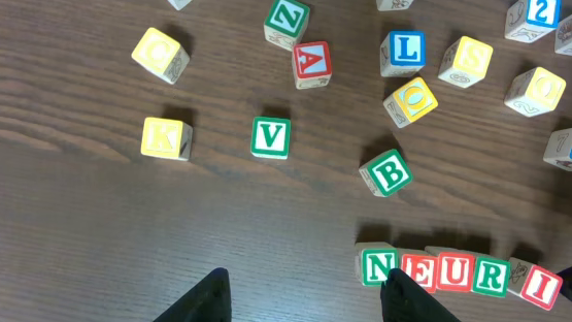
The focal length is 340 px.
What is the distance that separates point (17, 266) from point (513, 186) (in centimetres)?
44.7

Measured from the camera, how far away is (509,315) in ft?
0.955

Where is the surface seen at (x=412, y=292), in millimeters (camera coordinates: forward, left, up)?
(74, -29, -30)

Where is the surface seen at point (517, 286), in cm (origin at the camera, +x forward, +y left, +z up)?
(26.9, -19.7, -10.6)

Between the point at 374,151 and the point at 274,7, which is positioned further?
the point at 374,151

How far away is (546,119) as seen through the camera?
1.000ft

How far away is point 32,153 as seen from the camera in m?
0.299

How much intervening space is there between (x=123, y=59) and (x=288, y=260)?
0.231m

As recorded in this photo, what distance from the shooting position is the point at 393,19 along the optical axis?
1.020ft

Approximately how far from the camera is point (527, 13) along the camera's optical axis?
0.281m

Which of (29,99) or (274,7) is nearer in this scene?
(274,7)

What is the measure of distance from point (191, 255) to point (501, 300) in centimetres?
28.5

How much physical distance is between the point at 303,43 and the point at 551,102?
0.220 meters

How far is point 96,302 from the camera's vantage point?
0.290 meters

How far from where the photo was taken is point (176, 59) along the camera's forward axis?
283 mm

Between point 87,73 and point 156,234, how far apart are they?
15.4cm

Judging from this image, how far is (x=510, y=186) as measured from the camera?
30.0 centimetres

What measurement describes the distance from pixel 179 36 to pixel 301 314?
0.885ft

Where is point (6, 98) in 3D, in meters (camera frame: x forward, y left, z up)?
(0.303, 0.242, 0.054)

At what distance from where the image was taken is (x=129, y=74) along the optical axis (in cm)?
30.5
